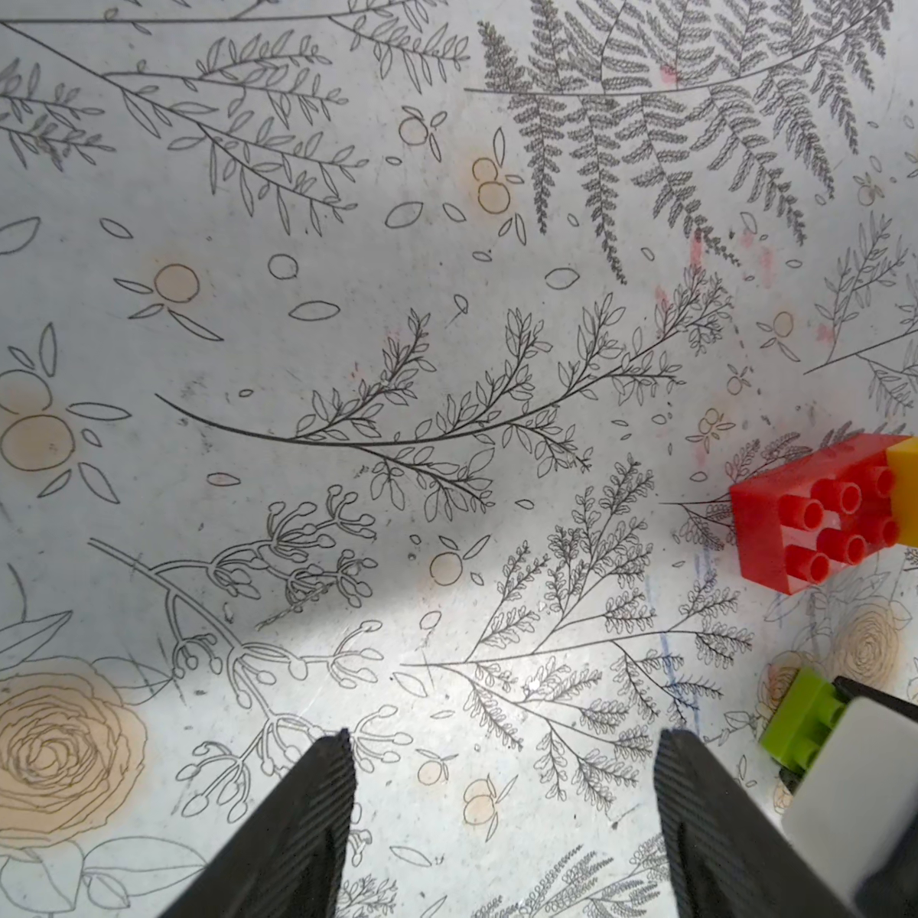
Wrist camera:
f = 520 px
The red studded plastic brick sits 15.7 cm from the camera.
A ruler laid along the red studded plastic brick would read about 5.1 cm.
